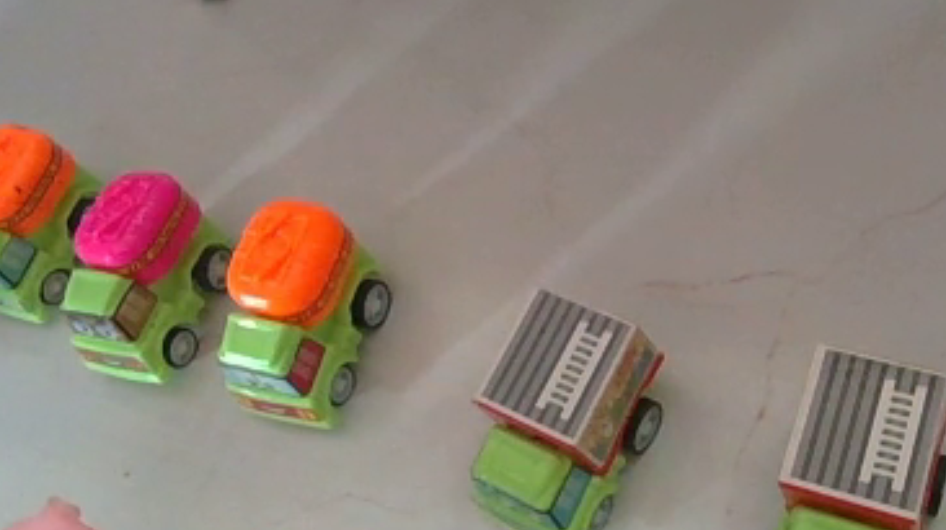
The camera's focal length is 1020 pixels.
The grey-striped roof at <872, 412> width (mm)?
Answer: 25
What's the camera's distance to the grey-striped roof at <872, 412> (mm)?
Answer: 189
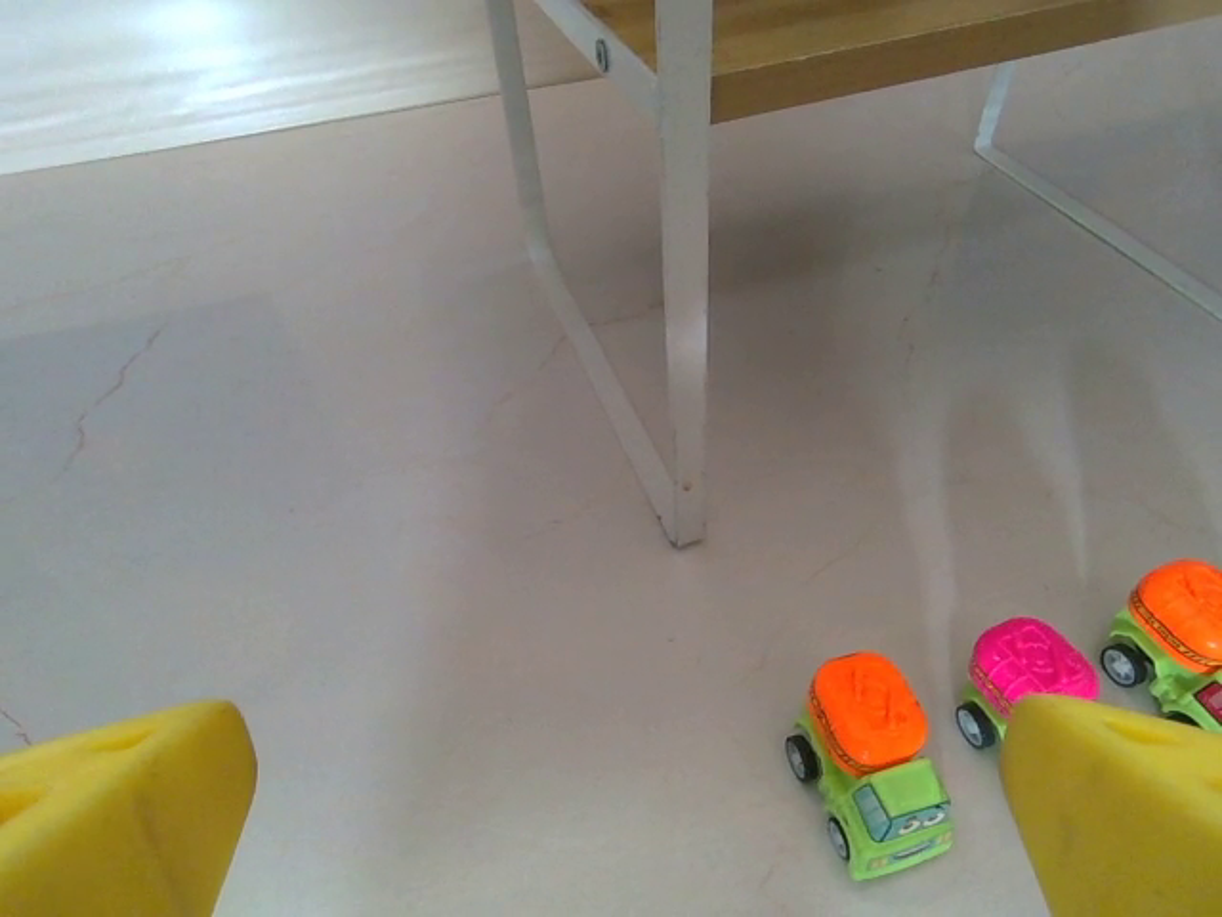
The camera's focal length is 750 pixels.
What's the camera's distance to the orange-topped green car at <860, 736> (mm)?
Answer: 189
